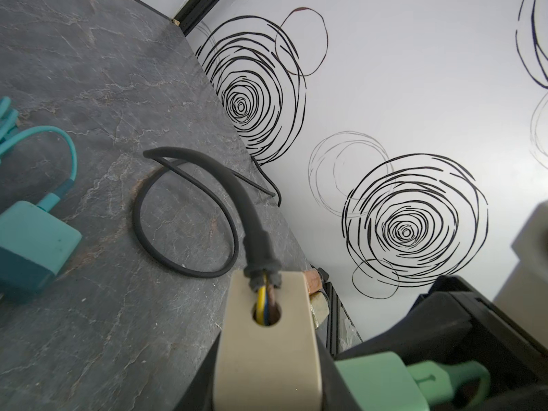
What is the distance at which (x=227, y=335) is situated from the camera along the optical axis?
6.9 cm

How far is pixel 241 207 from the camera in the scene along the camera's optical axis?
0.294 ft

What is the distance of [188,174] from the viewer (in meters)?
0.318

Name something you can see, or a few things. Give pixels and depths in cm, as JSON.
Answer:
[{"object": "boxy green plastic plug", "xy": [376, 383], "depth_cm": 9.9}]

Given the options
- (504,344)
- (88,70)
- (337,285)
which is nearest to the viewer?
(504,344)

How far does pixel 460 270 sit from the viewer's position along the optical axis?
22.65 inches

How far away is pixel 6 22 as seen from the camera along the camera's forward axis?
0.199 m

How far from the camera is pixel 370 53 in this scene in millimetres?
491

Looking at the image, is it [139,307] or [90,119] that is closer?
[139,307]

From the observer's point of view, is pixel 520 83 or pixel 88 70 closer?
pixel 88 70

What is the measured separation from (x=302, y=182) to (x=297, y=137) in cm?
10.6

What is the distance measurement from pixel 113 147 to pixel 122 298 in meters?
0.148

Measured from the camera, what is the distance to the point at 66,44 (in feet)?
0.793

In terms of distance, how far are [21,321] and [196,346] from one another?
0.138 metres

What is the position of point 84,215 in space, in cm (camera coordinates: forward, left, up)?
(19.0, 16.0, -0.8)

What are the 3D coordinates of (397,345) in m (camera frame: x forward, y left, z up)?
(0.118, -0.063, -0.067)

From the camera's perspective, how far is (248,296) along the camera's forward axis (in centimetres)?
7.9

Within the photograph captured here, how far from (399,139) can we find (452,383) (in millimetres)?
508
